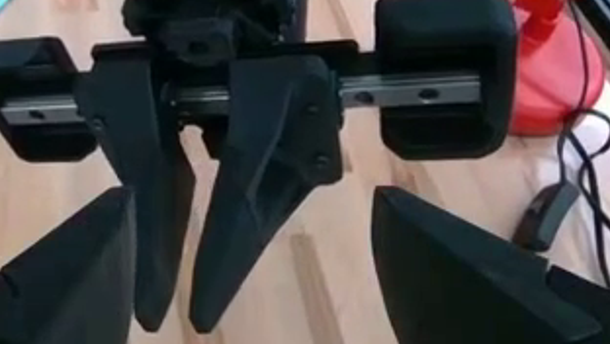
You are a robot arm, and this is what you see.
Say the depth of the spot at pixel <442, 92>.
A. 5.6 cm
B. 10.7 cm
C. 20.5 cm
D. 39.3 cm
C
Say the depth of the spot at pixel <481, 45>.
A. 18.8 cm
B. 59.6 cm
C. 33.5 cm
A
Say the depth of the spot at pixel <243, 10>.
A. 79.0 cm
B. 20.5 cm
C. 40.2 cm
B
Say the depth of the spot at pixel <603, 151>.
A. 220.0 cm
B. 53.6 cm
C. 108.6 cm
B
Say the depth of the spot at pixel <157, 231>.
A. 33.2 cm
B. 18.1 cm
B
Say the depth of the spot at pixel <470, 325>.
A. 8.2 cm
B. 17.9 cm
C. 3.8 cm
A
